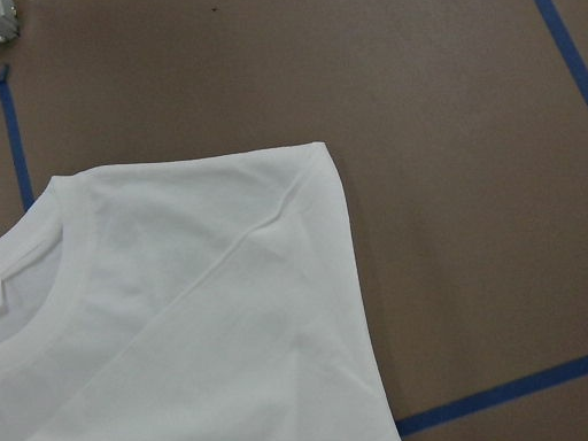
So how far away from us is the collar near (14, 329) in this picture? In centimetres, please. 39.7 centimetres.
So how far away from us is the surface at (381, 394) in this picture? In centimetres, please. 32.7 centimetres.
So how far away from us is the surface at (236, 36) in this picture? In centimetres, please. 40.0 centimetres.
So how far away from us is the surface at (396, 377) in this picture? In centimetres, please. 33.2 centimetres.
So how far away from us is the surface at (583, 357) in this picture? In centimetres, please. 30.9 centimetres.
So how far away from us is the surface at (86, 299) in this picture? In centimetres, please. 38.7 centimetres.
